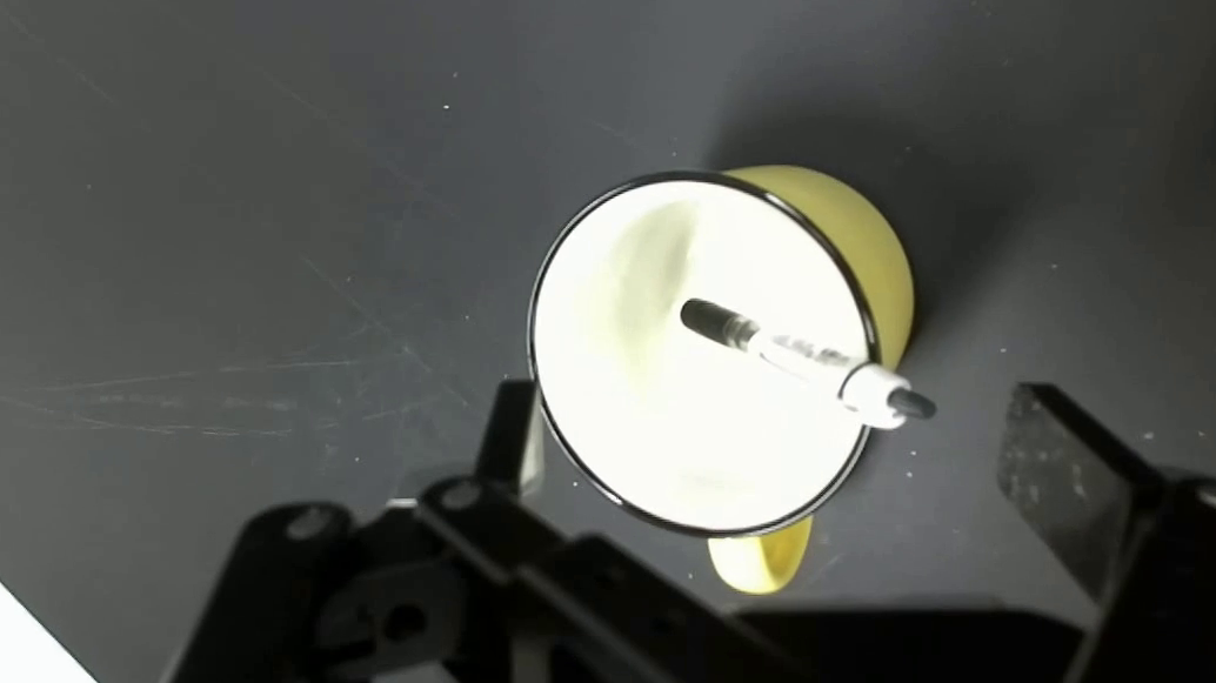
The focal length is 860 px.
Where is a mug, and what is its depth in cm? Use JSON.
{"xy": [697, 434], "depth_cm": 25.6}
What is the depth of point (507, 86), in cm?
33.3
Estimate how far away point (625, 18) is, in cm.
30.5
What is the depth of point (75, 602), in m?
0.59
